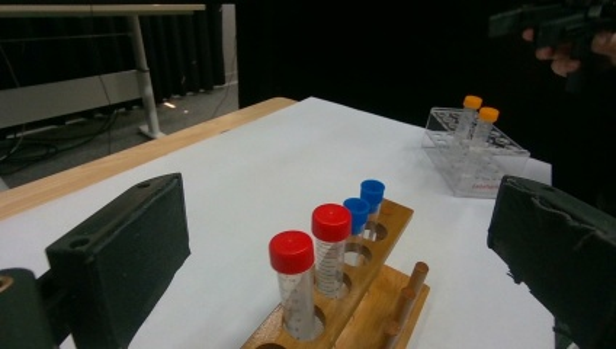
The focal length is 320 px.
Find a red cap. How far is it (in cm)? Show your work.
Location: (330, 214)
Endpoints: (331, 204), (331, 242)
Size in the image = 242 - 204 = 38 px
Real size: about 2.1 cm
Depth = focal length * real size / size in the image = 320 * 2.1 / 38 = 17.7 cm
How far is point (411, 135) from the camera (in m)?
0.61
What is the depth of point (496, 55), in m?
0.98
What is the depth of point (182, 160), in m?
0.47
